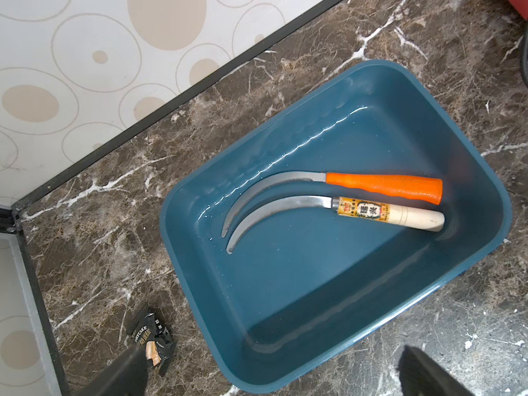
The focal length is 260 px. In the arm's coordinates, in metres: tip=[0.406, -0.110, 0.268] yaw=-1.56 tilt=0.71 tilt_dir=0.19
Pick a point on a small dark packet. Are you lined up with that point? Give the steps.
Small dark packet: at (148, 332)
Spot straight below the gripper: (303, 300)
Offset right in the image ≈ -0.204 m
Offset up in the image ≈ -0.038 m
Image right, in the arm's axes = (cos(yaw), sin(yaw)) = (cos(-1.56), sin(-1.56)) = (0.011, -1.000)
Image up, in the arm's axes = (-sin(yaw), cos(yaw)) = (1.000, 0.011)
Move = offset right × image right + offset up × image up = -0.204 × (0.011, -1.000) + (-0.038) × (1.000, 0.011) = (-0.040, 0.204) m
New position = tip + move = (0.406, -0.110) + (-0.040, 0.204) = (0.366, 0.094) m
Length of the move = √((-0.040)² + 0.204²) = 0.208 m
Lined up (within 0.02 m)? 0.208 ≥ 0.02, so no
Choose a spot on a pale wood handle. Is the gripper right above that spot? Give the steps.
Pale wood handle: at (413, 217)
Spot straight below the gripper: (303, 300)
Offset right in the image ≈ 0.139 m
Offset up in the image ≈ 0.094 m
Image right, in the arm's axes = (cos(yaw), sin(yaw)) = (cos(-1.56), sin(-1.56)) = (0.011, -1.000)
Image up, in the arm's axes = (-sin(yaw), cos(yaw)) = (1.000, 0.011)
Move = offset right × image right + offset up × image up = 0.139 × (0.011, -1.000) + 0.094 × (1.000, 0.011) = (0.096, -0.138) m
New position = tip + move = (0.406, -0.110) + (0.096, -0.138) = (0.502, -0.248) m
Length of the move = √(0.096² + (-0.138)²) = 0.168 m
Lined up (within 0.02 m)? 0.168 ≥ 0.02, so no
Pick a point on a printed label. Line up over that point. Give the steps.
Printed label: at (352, 208)
Spot straight below the gripper: (303, 300)
Offset right in the image ≈ 0.067 m
Offset up in the image ≈ 0.108 m
Image right, in the arm's axes = (cos(yaw), sin(yaw)) = (cos(-1.56), sin(-1.56)) = (0.011, -1.000)
Image up, in the arm's axes = (-sin(yaw), cos(yaw)) = (1.000, 0.011)
Move = offset right × image right + offset up × image up = 0.067 × (0.011, -1.000) + 0.108 × (1.000, 0.011) = (0.109, -0.066) m
New position = tip + move = (0.406, -0.110) + (0.109, -0.066) = (0.515, -0.176) m
Length of the move = √(0.109² + (-0.066)²) = 0.127 m
Lined up before moving (within 0.02 m)? 0.127 ≥ 0.02, so no
